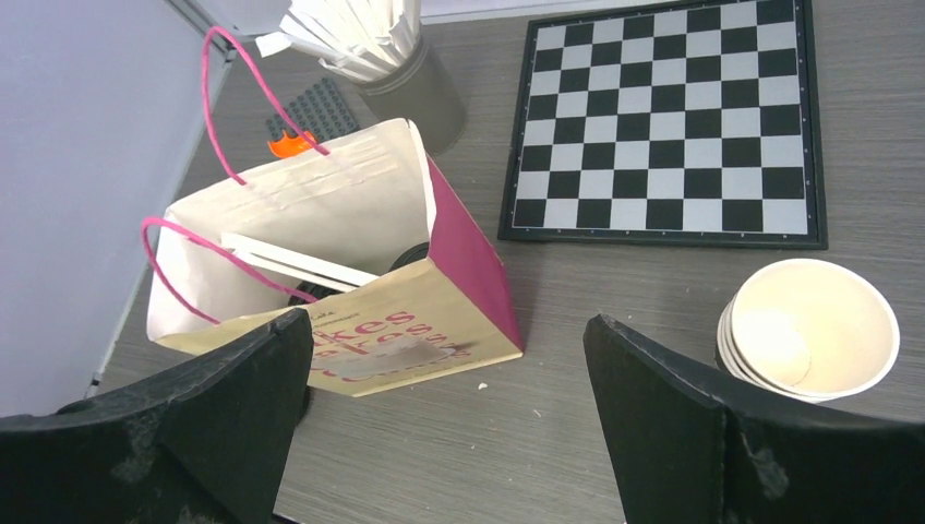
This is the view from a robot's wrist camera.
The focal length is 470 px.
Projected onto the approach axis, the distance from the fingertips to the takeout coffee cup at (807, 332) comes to eight centimetres.
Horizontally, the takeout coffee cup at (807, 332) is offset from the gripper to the right.
